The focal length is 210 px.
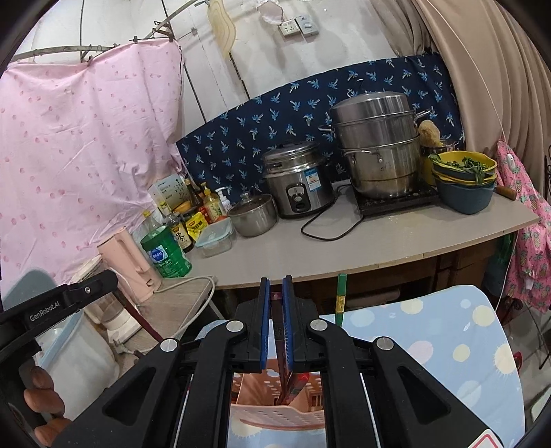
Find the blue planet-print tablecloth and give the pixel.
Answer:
(448, 345)

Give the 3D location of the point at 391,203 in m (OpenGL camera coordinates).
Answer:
(0.350, 0.085, -0.586)

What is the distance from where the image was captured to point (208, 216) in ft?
3.179

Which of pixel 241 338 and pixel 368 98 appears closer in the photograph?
pixel 241 338

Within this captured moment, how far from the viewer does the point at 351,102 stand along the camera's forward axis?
1.640 ft

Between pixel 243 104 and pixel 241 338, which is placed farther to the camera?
pixel 243 104

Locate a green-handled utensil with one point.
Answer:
[341, 300]

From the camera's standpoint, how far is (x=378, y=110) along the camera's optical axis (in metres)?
0.463

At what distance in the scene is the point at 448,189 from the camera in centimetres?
46.6

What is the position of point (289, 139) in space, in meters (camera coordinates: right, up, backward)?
(0.056, 0.424, -0.919)

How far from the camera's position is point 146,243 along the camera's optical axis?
24.67 inches

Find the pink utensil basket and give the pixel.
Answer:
(276,419)

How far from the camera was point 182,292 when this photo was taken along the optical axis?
57.7 centimetres

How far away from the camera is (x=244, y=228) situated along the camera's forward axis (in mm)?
803

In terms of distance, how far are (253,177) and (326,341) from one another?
3.544 feet

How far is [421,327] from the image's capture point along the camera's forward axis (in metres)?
0.293

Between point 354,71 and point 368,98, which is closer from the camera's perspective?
point 368,98

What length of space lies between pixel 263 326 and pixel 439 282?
2.573 feet

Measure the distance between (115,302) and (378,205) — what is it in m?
0.900

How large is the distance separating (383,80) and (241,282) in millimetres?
984
